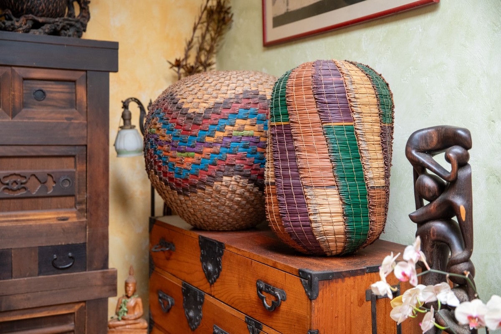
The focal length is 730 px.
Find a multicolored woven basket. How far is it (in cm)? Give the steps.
Position in the image: (328, 156)
Edges: (322, 254), (335, 60)
Apparent size = √((335 - 322)² + (254 - 60)²) = 194 px
Physical size ≈ 47.1 cm
Depth = focal length · physical size / apparent size = 730 · 47.1 / 194 = 177.2 cm
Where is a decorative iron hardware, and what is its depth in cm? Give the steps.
Position in the image: (211, 258)
Edges: (208, 238), (213, 283)
Apparent size = √((213 - 208)² + (283 - 238)²) = 45 px
Physical size ≈ 13.2 cm
Depth = focal length · physical size / apparent size = 730 · 13.2 / 45 = 214.1 cm
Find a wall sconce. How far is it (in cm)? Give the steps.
Position in the image: (130, 132)
Edges: (127, 156), (133, 97)
Apparent size = √((133 - 127)² + (156 - 97)²) = 59 px
Physical size ≈ 19.8 cm
Depth = focal length · physical size / apparent size = 730 · 19.8 / 59 = 245.0 cm
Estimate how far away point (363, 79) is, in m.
1.780
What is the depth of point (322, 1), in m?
2.286
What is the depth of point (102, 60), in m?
2.157
